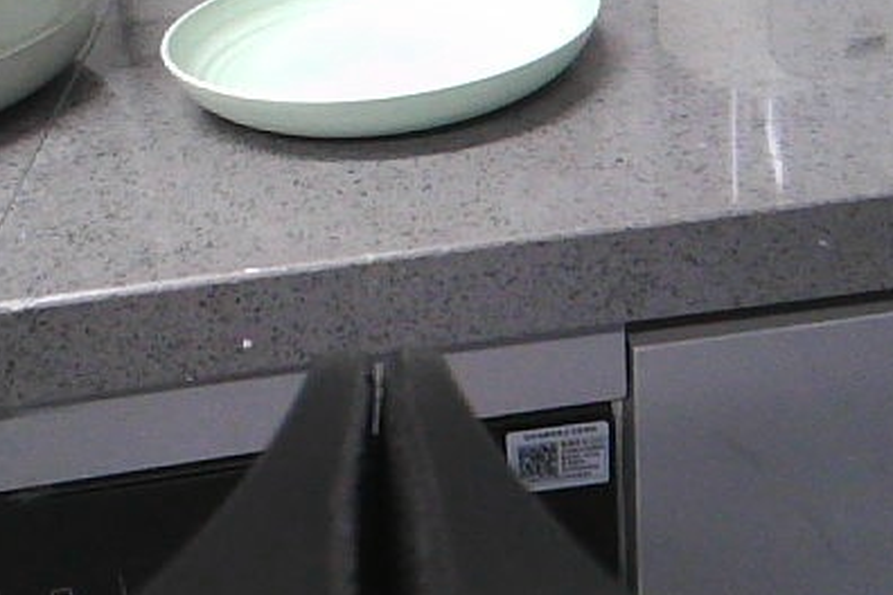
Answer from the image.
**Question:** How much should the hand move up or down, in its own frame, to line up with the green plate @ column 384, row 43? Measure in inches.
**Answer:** down by 2.8 inches

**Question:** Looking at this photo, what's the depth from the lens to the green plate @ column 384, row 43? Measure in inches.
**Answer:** approx. 21.3 inches

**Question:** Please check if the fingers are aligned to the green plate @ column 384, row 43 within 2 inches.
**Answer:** no

